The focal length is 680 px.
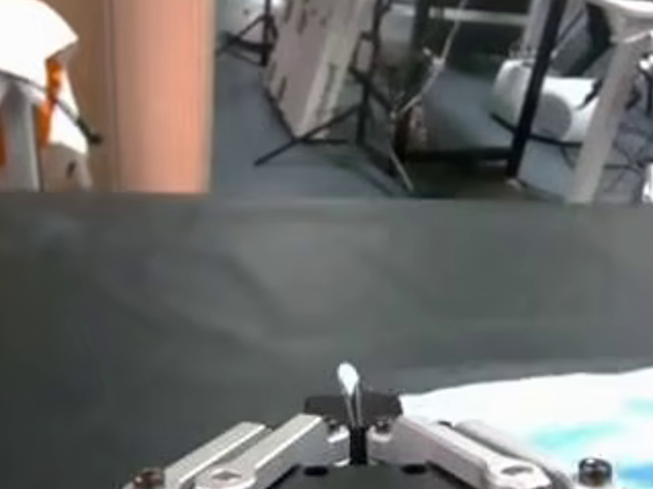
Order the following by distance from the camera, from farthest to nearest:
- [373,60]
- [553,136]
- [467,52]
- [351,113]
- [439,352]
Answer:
1. [467,52]
2. [553,136]
3. [351,113]
4. [373,60]
5. [439,352]

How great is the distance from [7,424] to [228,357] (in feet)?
0.363

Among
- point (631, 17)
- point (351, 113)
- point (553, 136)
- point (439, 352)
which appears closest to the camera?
point (439, 352)

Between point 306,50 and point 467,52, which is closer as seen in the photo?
point 306,50

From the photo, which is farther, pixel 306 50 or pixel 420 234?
pixel 306 50

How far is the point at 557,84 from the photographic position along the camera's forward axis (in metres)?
2.782

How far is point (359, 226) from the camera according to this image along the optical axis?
0.492m

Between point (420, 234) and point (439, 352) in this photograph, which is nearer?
point (439, 352)

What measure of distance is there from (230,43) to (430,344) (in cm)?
331.9

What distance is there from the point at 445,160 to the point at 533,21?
163.8cm

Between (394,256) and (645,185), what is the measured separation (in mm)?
1981

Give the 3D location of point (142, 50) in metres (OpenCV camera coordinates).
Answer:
(-0.433, -0.457, 1.575)

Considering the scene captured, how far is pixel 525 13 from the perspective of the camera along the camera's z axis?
12.757ft

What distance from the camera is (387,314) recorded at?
408 millimetres

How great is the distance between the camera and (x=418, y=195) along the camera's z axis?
2296mm

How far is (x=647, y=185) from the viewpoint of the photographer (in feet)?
7.075

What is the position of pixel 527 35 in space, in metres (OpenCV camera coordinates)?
(1.128, -1.173, 3.771)

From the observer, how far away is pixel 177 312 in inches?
15.19

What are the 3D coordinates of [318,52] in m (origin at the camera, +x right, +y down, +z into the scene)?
(-0.030, -0.711, 2.487)

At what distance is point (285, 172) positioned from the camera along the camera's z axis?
7.858ft

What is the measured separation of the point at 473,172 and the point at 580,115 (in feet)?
2.192

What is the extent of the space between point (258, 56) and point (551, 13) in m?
1.685

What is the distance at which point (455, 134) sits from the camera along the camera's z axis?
2.944m
